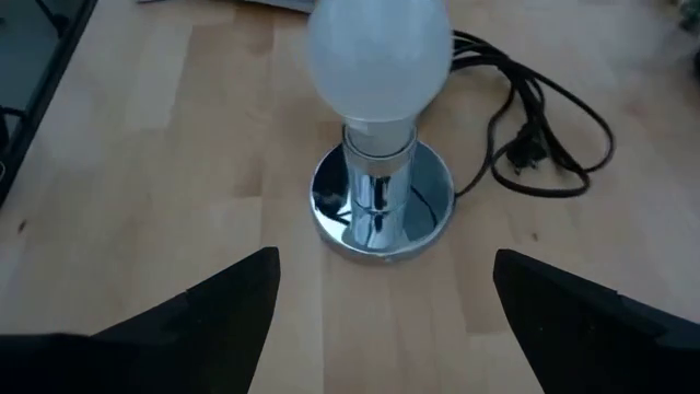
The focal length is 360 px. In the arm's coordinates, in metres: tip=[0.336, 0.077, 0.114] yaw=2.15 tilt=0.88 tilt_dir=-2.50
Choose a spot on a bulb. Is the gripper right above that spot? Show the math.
Bulb: at (380, 39)
Going straight down, the gripper lands at: (384, 330)
Gap right in the image ≈ 0.000 m
Gap up in the image ≈ 0.077 m
Image right, in the arm's axes = (cos(yaw), sin(yaw)) = (cos(2.15), sin(2.15)) = (-0.547, 0.837)
Image up, in the arm's axes = (-sin(yaw), cos(yaw)) = (-0.837, -0.547)
Move = gap right · image right + gap up · image up = 0.000 · (-0.547, 0.837) + 0.077 · (-0.837, -0.547) = (-0.064, -0.042) m
Target = tip + move = (0.336, 0.077) + (-0.064, -0.042) = (0.272, 0.035) m
Distance to move = √((-0.064)² + (-0.042)²) = 0.077 m
Lined up (within 0.02 m)? 0.077 ≥ 0.02, so no
